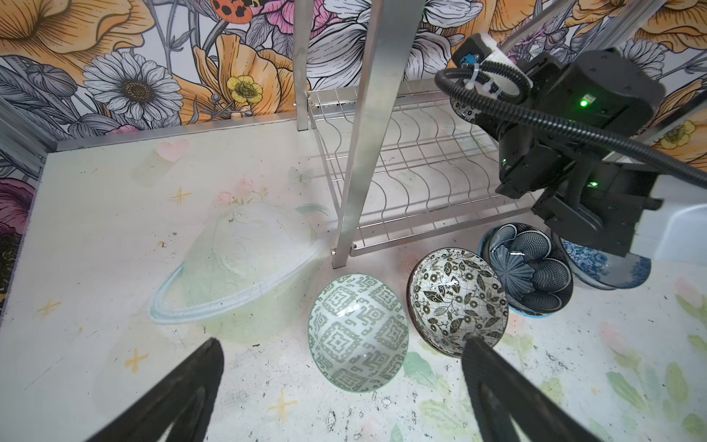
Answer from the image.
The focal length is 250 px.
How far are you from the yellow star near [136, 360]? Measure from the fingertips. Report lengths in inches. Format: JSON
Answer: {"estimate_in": 13.6}
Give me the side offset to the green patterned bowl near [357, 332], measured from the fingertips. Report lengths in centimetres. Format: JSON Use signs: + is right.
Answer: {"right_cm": 2.0}
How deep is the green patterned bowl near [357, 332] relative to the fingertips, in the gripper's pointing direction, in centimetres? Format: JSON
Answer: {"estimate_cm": 16.8}
